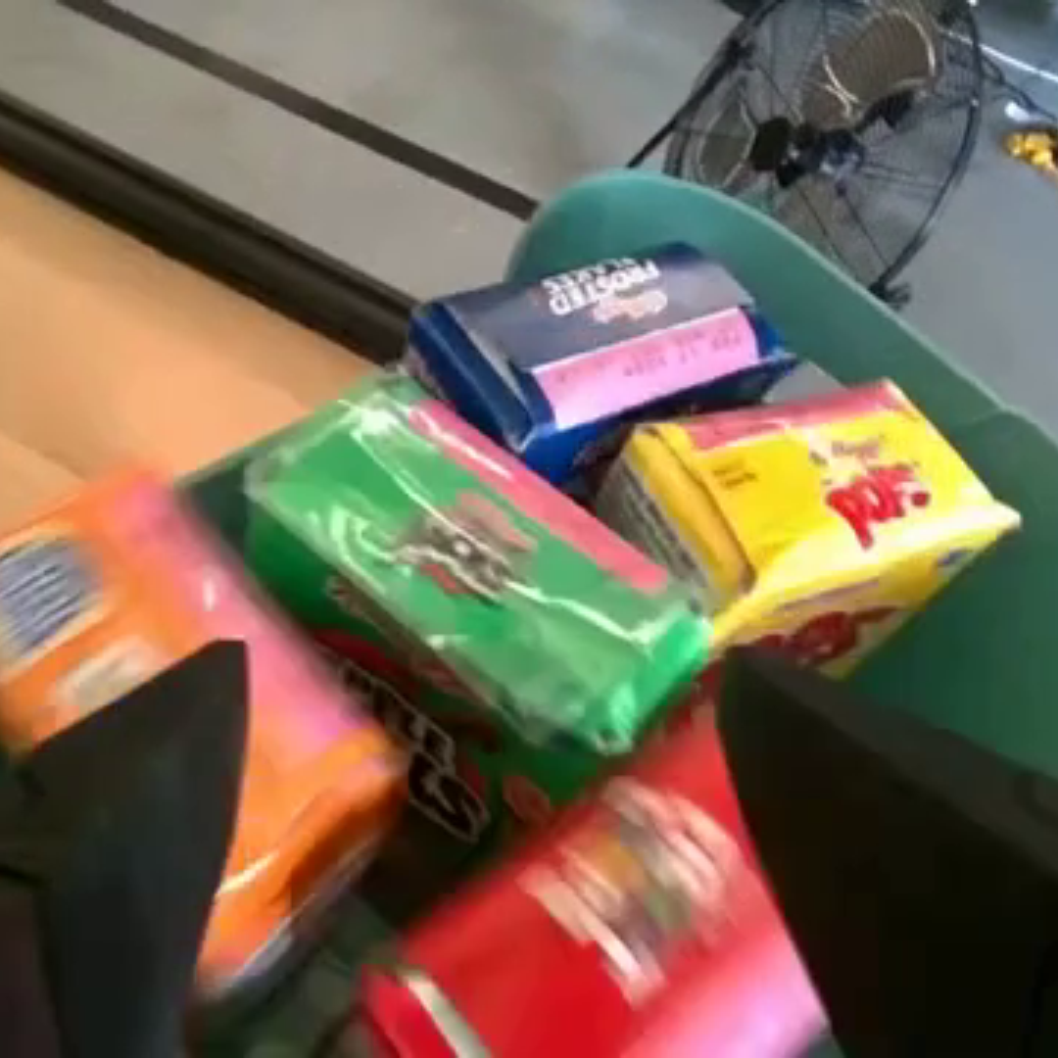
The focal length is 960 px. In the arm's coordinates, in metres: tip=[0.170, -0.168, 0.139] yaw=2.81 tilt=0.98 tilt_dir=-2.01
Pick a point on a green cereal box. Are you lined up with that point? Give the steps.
Green cereal box: at (504, 627)
Where the gripper would land if it went straight down: (349, 957)
Offset right in the image ≈ 0.011 m
Offset up in the image ≈ 0.027 m
Image right, in the arm's axes = (cos(yaw), sin(yaw)) = (cos(2.81), sin(2.81)) = (-0.946, 0.326)
Image up, in the arm's axes = (-sin(yaw), cos(yaw)) = (-0.326, -0.946)
Move = offset right × image right + offset up × image up = 0.011 × (-0.946, 0.326) + 0.027 × (-0.326, -0.946) = (-0.019, -0.022) m
Goal = tip + move = (0.170, -0.168) + (-0.019, -0.022) = (0.151, -0.190) m
Length of the move = √((-0.019)² + (-0.022)²) = 0.029 m
Lined up (within 0.02 m)? 0.029 ≥ 0.02, so no
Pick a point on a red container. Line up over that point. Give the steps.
Red container: at (606, 953)
Where the gripper would land if it went straight down: (349, 957)
Offset right in the image ≈ 0.024 m
Offset up in the image ≈ -0.021 m
Image right, in the arm's axes = (cos(yaw), sin(yaw)) = (cos(2.81), sin(2.81)) = (-0.946, 0.326)
Image up, in the arm's axes = (-sin(yaw), cos(yaw)) = (-0.326, -0.946)
Move = offset right × image right + offset up × image up = 0.024 × (-0.946, 0.326) + (-0.021) × (-0.326, -0.946) = (-0.016, 0.028) m
Goal = tip + move = (0.170, -0.168) + (-0.016, 0.028) = (0.154, -0.140) m
Length of the move = √((-0.016)² + 0.028²) = 0.032 m
Lined up to begin with (within 0.02 m)? 0.032 ≥ 0.02, so no
